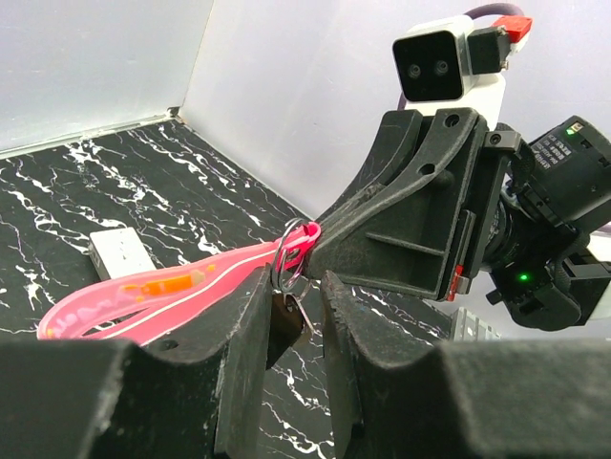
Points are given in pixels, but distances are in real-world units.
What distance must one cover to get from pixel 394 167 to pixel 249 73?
2.086 ft

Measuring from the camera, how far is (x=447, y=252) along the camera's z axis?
0.191 metres

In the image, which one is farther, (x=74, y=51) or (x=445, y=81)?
(x=74, y=51)

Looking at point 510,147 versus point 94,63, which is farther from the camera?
point 94,63

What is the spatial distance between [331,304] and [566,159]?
0.208 m

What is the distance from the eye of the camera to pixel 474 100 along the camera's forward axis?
21.6cm

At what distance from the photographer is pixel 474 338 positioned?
70.3cm

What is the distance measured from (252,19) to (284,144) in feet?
0.793

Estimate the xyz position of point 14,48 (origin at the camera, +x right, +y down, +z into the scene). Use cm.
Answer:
(-37.1, -23.9, 48.3)

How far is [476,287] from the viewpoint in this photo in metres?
0.734

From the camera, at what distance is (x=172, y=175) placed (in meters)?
0.660

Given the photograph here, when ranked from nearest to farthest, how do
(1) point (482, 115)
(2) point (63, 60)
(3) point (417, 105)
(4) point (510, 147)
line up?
(4) point (510, 147) → (1) point (482, 115) → (3) point (417, 105) → (2) point (63, 60)

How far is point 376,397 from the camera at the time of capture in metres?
0.050

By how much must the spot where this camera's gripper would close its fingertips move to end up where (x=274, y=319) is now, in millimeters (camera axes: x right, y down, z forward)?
(-8, 17, 2)

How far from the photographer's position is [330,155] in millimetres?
737

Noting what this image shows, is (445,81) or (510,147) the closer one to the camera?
(510,147)

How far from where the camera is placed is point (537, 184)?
239 millimetres

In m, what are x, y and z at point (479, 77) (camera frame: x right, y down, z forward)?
(0.108, -0.092, 0.221)

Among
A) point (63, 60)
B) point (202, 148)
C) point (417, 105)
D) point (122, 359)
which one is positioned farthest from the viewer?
point (202, 148)

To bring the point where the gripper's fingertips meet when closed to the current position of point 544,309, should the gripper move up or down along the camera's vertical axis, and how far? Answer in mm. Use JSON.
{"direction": "down", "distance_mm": 39}

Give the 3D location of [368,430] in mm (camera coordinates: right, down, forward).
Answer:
(12, 33, 62)

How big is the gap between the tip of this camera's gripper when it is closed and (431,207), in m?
0.092

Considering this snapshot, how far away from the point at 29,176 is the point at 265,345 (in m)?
0.546

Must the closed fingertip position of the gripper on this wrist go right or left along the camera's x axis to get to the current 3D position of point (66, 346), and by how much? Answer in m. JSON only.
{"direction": "left", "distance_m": 0.020}

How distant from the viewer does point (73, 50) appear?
21.79 inches

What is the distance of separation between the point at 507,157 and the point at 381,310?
486mm

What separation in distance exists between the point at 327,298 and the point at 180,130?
749mm
